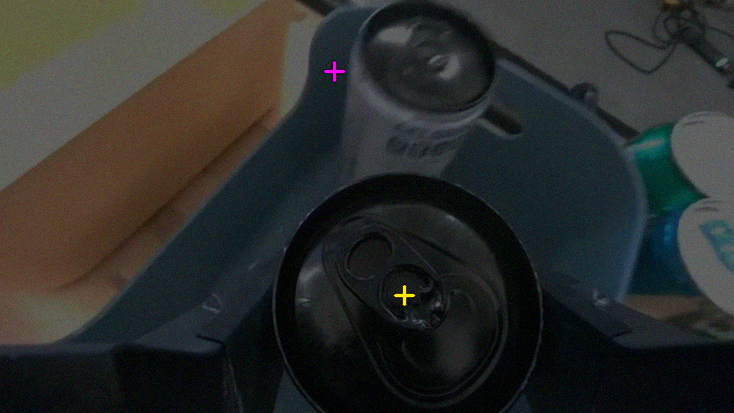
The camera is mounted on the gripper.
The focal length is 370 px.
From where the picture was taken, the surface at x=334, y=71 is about 0.216 metres away.
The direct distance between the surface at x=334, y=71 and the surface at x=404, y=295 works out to 0.170 metres.
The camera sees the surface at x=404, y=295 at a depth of 0.079 metres.
